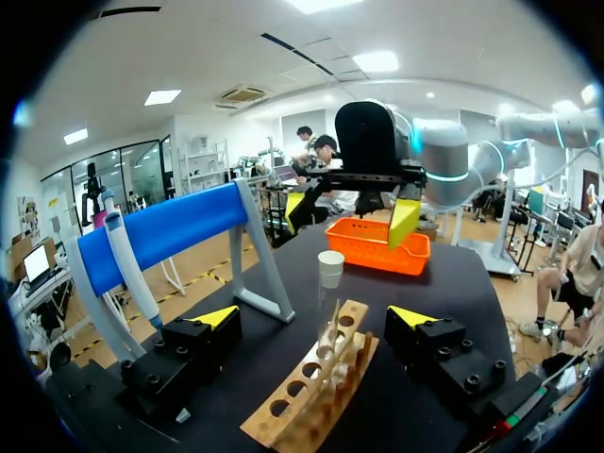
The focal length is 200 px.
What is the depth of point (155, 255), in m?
0.19
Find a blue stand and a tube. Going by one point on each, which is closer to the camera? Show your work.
Blue stand: pixel (161, 237), depth ≈ 19.9 cm
Tube: pixel (329, 284), depth ≈ 16.1 cm
Depths: 16.1 < 19.9
Closer to the camera: tube
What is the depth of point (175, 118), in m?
3.20
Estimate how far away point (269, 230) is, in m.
2.90
